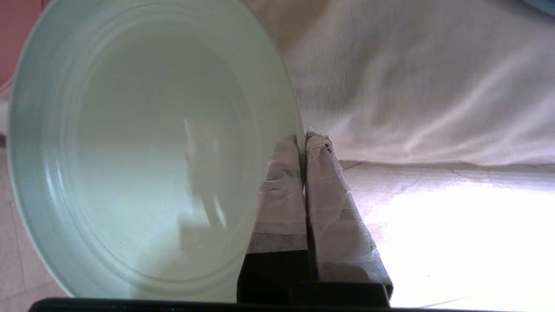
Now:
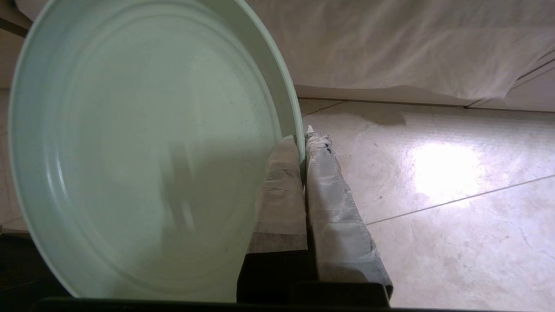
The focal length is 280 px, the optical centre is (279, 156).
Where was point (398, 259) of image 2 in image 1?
out of view
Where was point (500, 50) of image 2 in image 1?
out of view
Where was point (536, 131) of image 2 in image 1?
out of view
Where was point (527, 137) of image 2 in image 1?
out of view
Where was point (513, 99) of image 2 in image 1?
out of view
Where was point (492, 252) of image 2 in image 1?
out of view
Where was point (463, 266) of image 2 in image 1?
out of view
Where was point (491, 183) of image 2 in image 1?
out of view
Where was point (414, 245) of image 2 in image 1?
out of view
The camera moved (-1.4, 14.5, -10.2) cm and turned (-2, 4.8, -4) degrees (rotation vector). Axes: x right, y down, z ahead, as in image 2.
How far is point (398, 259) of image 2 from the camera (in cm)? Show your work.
In image 1: out of view, so can't triangulate
Depth: about 68.9 cm
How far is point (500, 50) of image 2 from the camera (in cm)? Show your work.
In image 1: out of view, so can't triangulate
Depth: about 33.2 cm
